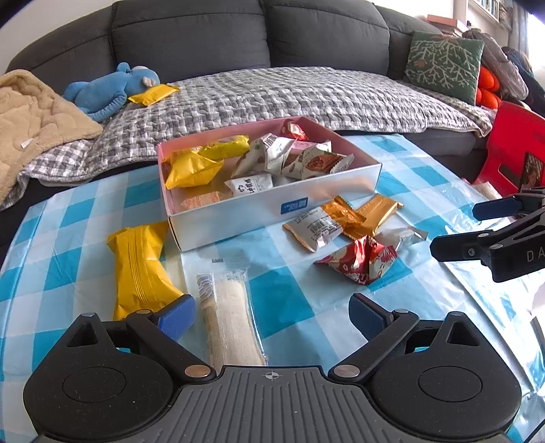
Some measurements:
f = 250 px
How far away from the viewer does the point at [375, 145] sit? Answer in centimetres.
44 centimetres.
How far away from the viewer does the point at [145, 271] sit? Answer in centimetres.
18 centimetres.
How far away from the viewer does the point at [128, 88] sit? Answer in centimetres.
52 centimetres.
How far away from the viewer does the point at [324, 343] sit? Answer in centimetres.
17 centimetres.
How far away from the viewer does the point at [439, 137] sit? Answer in centimetres.
58 centimetres.
How far away from the viewer does the point at [384, 286] sit? Answer in centimetres.
21 centimetres.
